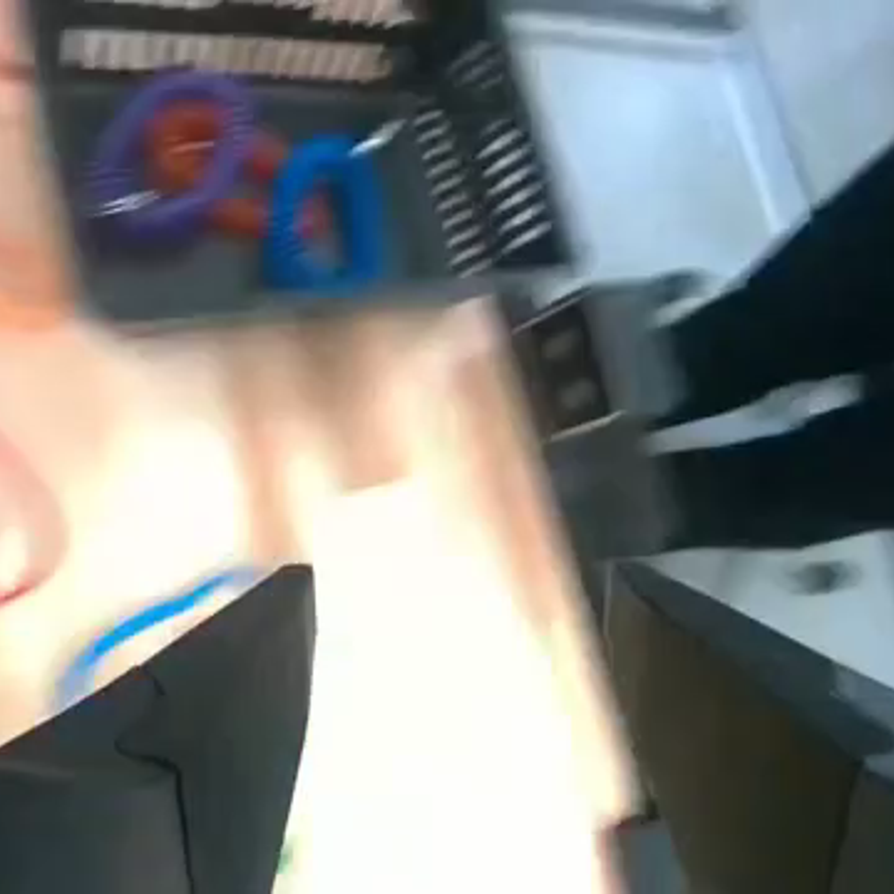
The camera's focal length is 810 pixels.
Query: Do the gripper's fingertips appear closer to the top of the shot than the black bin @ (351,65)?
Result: no
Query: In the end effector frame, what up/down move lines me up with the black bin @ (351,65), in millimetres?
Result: 88 mm up
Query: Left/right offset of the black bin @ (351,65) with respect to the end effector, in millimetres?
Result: 27 mm to the left
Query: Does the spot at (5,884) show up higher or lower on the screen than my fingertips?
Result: lower
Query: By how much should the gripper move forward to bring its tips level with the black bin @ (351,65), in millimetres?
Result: 220 mm
